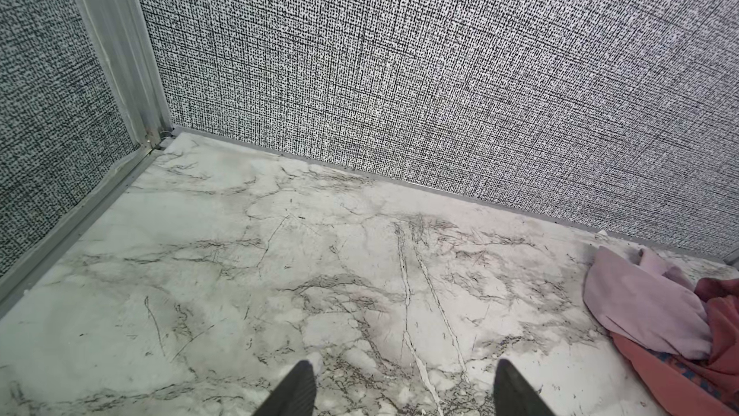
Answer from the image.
- Find the left/right offset of the pale pink cloth seen at (639, 308) relative to the tips of the gripper. A rough figure will do.
- right by 32 cm
